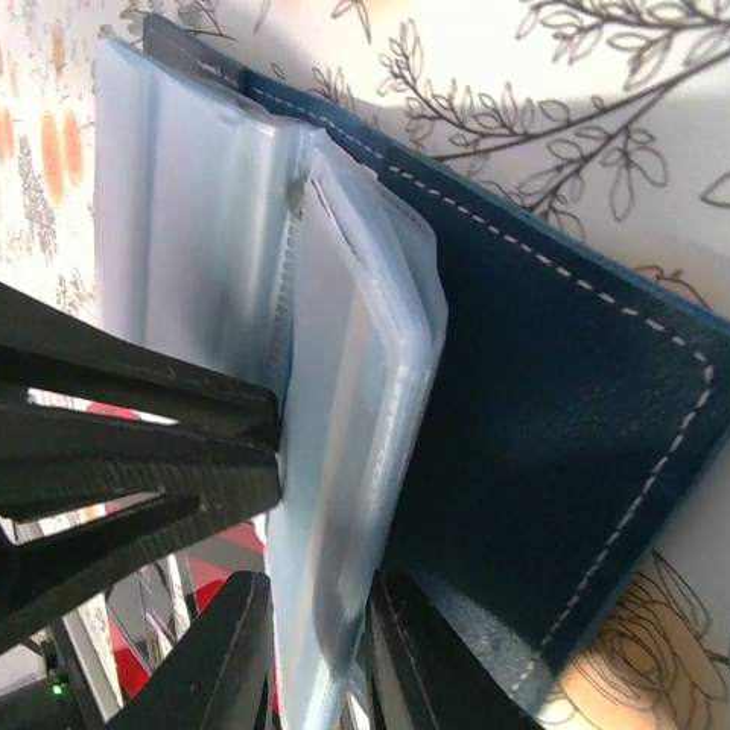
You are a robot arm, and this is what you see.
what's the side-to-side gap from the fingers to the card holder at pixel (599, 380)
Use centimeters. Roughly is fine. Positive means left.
-3
